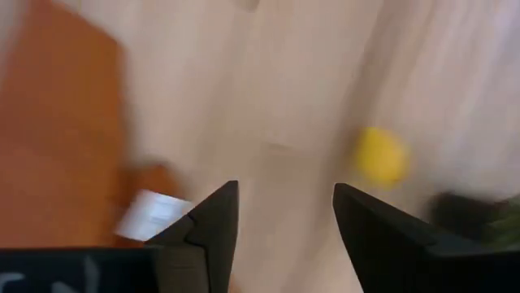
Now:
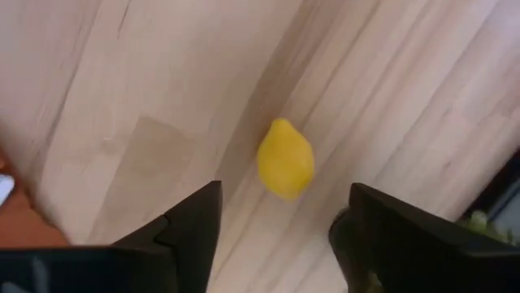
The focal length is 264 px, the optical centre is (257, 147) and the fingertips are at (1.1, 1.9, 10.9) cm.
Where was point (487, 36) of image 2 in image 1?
out of view
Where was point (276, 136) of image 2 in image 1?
[371, 137]
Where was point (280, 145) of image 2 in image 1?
[377, 143]
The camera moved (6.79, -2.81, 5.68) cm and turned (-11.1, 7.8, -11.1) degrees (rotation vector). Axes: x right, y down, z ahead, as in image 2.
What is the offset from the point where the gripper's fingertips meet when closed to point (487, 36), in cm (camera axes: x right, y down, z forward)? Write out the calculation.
In image 1: out of view, so can't triangulate
Depth by eye ≈ 22.7 cm
Right of the camera ≈ 20.0 cm
Down from the camera ≈ -9.7 cm
Offset = (right, down, depth) − fingertips = (20.0, -9.7, 22.7) − (1.1, 1.9, 10.9) = (18.9, -11.6, 11.8) cm
Would closing now pinch that exact spot? no
